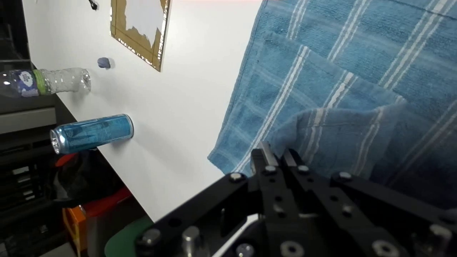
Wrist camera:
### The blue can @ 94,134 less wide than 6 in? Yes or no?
Yes

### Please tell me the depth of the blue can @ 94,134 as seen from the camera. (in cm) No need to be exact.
Maybe 55 cm.

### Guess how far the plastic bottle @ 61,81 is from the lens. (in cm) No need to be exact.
Its depth is about 69 cm.

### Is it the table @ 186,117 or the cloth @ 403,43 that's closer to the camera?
The cloth, by the look of it.

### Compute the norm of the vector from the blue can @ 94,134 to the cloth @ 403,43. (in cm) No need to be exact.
It comes to 57 cm.

